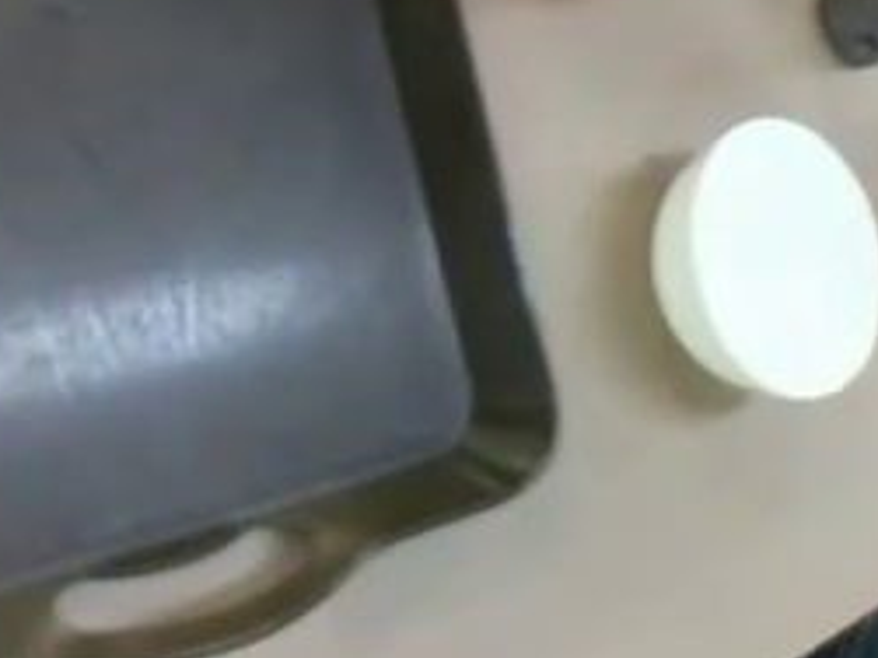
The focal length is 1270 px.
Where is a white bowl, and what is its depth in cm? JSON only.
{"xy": [767, 236], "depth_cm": 52.6}
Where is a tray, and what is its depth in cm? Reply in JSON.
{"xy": [68, 211], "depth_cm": 38.4}
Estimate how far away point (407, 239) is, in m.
0.46
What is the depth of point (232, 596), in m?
0.39
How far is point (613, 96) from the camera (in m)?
0.55
